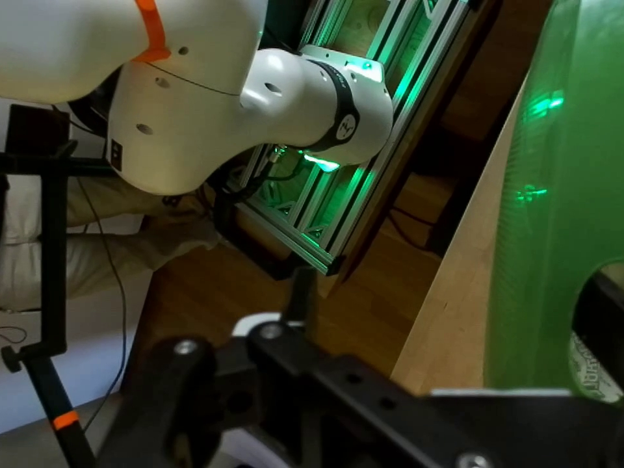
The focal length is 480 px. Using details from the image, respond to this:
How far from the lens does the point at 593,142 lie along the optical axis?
13.6cm

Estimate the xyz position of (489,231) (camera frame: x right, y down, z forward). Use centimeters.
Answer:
(21.9, -0.4, 57.4)

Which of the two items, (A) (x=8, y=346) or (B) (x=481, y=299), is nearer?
(B) (x=481, y=299)

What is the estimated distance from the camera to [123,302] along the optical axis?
7.361ft

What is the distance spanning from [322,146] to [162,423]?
1.932 ft

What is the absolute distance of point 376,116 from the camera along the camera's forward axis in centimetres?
68.9

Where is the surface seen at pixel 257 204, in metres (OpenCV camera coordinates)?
(-0.099, -0.054, 0.888)

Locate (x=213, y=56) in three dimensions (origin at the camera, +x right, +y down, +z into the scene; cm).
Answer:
(-8.8, -16.1, 44.3)

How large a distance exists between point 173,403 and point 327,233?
719mm

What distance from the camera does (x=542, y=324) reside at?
0.470 feet

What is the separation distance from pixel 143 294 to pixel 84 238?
3.124 ft

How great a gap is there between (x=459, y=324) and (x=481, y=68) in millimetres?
1008

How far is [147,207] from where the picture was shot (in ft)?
5.090

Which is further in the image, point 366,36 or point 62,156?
point 366,36

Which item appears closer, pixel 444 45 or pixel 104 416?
pixel 444 45

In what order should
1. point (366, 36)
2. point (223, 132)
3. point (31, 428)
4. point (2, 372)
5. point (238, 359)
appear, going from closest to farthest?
1. point (238, 359)
2. point (223, 132)
3. point (366, 36)
4. point (2, 372)
5. point (31, 428)

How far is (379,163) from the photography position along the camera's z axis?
748 mm

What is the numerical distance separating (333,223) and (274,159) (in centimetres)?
14.3

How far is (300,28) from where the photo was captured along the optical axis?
32.03 inches

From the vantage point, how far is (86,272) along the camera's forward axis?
4.741ft

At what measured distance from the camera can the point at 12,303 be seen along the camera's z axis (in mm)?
1324

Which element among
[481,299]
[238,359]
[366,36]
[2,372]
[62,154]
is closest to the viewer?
[238,359]

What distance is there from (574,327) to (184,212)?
5.921 feet
